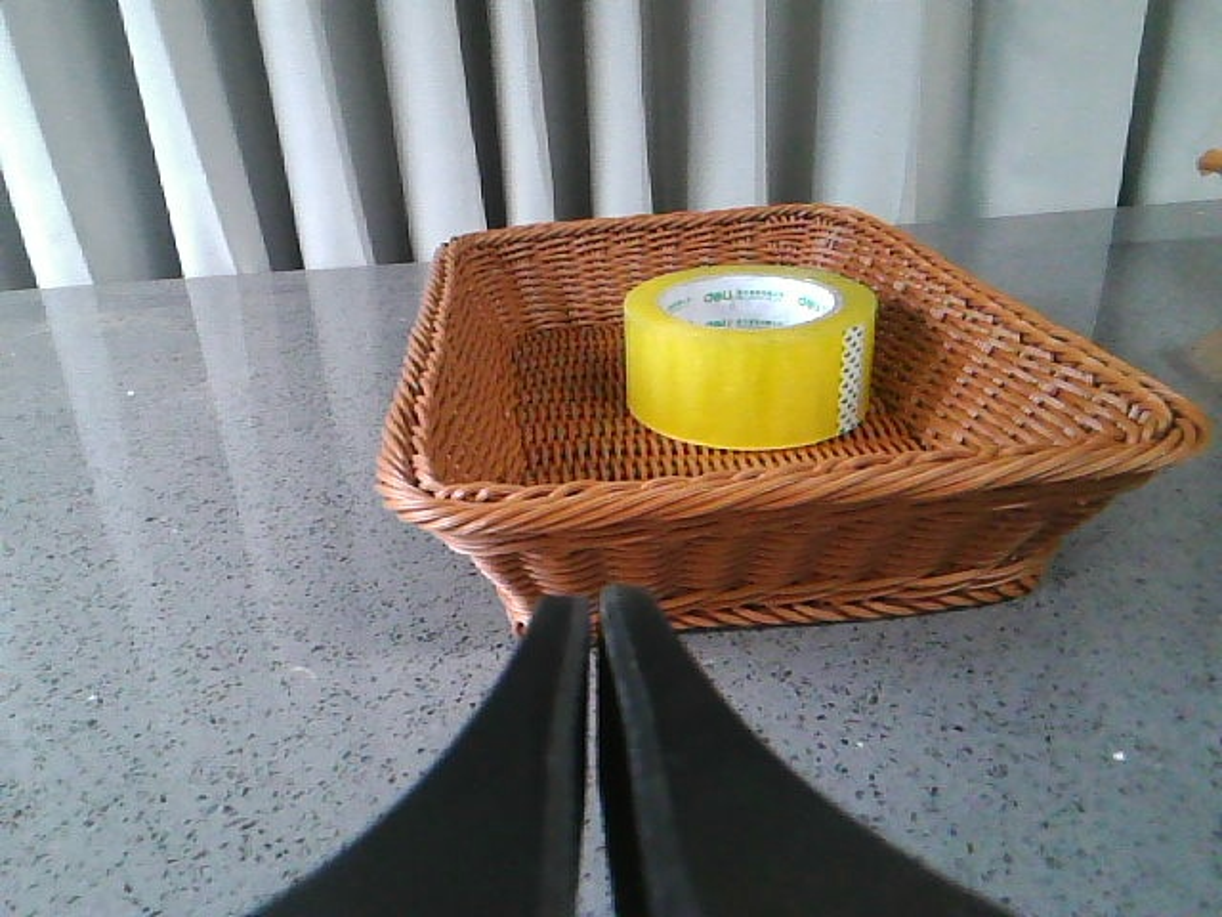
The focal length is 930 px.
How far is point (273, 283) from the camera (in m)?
0.718
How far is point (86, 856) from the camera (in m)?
0.241
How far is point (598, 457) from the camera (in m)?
0.409
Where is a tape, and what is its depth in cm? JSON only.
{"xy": [745, 354], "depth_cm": 37.8}
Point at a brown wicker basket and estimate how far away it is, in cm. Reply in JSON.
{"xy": [1003, 430], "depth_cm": 35.2}
